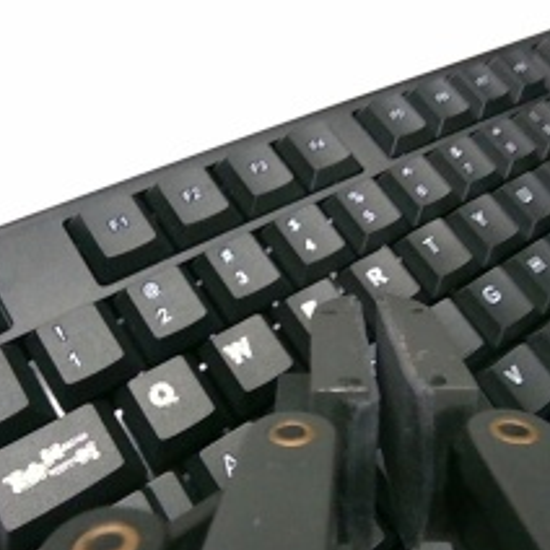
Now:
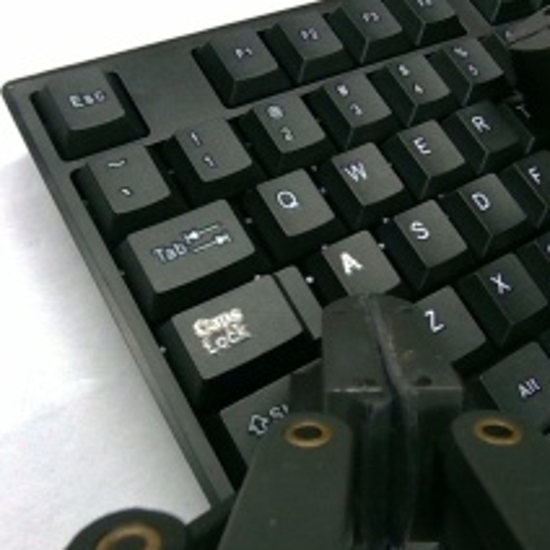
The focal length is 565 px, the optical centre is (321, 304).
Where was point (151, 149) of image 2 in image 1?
[11, 345]
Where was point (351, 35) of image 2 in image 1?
[237, 189]
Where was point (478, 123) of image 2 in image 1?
[375, 275]
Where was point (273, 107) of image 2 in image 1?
[149, 284]
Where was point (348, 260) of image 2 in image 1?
[229, 461]
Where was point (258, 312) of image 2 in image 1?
hidden
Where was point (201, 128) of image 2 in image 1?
[66, 319]
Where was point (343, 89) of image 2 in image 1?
[227, 254]
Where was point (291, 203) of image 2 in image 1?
[166, 399]
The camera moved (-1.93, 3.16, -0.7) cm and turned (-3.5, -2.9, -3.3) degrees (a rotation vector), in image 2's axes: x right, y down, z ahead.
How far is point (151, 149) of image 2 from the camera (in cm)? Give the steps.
Same point in image 1: (11, 345)
Lens distortion: small
Corrected for the turn = (11, 345) rotated by (3.5, 2.9, 3.3) degrees = (47, 293)
Parallax in y = 293 - 149 = 144 px
Pixels from centre = 293 - 304 = -11 px
Depth = (focal length · move down - pixels from centre · move ahead) / parallax = (565 · 3.16 - (-11) · (-0.7)) / 144 = (1785.4 - 7.7) / 144 = 1777.7 / 144 = 12.3 cm
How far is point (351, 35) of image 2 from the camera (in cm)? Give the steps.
Same point in image 1: (237, 189)
Lens distortion: small
Corrected for the turn = (237, 189) rotated by (3.5, 2.9, 3.3) degrees = (273, 149)
Parallax in y = 149 - 35 = 114 px
Pixels from centre = 149 - 304 = -155 px
Depth = (focal length · move down - pixels from centre · move ahead) / parallax = (565 · 3.16 - (-155) · (-0.7)) / 114 = (1785.4 - 108.5) / 114 = 1676.9 / 114 = 14.7 cm
